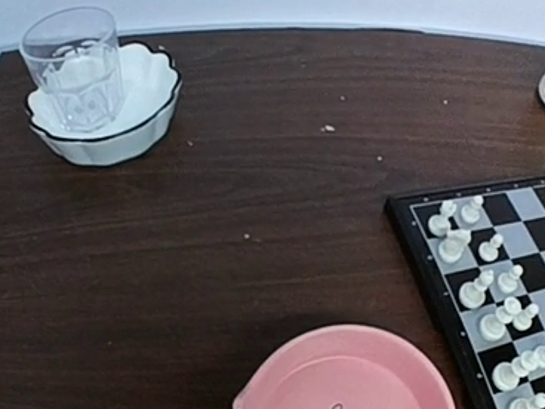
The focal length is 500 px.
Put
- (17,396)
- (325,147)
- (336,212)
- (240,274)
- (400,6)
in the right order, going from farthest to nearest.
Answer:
(400,6) > (325,147) > (336,212) > (240,274) > (17,396)

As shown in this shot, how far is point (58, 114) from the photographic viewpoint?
393 millimetres

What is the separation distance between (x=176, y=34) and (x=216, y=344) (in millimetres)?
374

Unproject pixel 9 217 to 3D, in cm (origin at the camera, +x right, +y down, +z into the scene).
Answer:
(-22.1, 0.7, 38.0)

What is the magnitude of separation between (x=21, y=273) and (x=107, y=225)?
0.078 metres

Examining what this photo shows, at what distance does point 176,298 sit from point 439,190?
22.7cm

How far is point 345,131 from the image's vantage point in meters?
0.458

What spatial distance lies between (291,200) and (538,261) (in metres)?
0.208

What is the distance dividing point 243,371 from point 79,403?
112 mm

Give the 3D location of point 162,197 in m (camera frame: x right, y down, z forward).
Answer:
(-0.089, -0.006, 0.398)

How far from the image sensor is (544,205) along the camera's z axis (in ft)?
1.300

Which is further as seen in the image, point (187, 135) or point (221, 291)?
point (187, 135)

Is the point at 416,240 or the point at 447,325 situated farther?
the point at 416,240

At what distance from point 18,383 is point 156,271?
0.129 metres

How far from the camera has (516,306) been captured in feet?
1.056

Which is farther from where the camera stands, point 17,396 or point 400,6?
point 400,6

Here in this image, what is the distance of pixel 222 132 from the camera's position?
0.448 metres

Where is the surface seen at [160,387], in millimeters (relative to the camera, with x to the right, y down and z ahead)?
(-73, 118, 302)

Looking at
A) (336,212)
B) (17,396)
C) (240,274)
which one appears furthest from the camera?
(336,212)

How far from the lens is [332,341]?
0.982 ft

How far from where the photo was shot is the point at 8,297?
1.098 feet

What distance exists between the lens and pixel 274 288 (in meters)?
0.352

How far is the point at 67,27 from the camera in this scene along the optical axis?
1.307 feet
